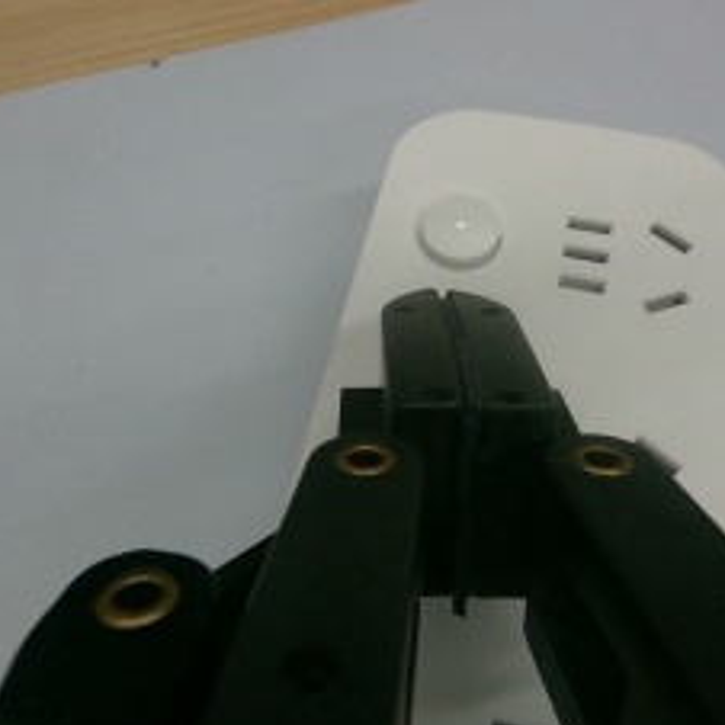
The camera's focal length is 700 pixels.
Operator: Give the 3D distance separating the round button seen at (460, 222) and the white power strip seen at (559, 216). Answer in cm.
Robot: 1.9 centimeters
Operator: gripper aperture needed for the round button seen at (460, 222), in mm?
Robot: 14 millimeters
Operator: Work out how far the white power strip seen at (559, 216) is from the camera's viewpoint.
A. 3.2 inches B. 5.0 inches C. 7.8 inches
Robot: B. 5.0 inches
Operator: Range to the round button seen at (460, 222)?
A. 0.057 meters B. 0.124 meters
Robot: B. 0.124 meters
